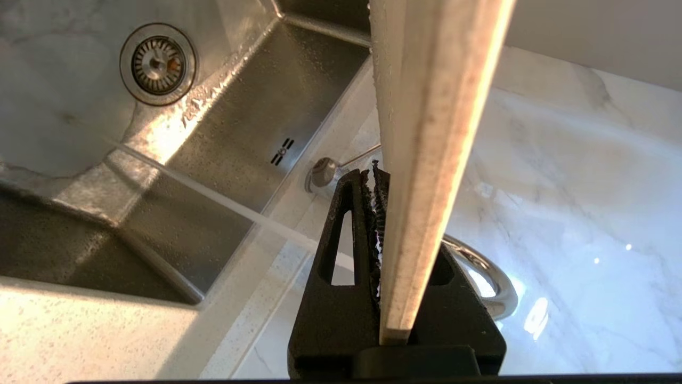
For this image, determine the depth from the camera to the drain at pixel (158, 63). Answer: 49.7 cm
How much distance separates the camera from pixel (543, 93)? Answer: 60.8 cm
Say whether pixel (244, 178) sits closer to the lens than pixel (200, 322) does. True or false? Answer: False
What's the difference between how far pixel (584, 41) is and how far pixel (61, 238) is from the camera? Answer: 10.9 cm
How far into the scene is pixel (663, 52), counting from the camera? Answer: 52.9 cm
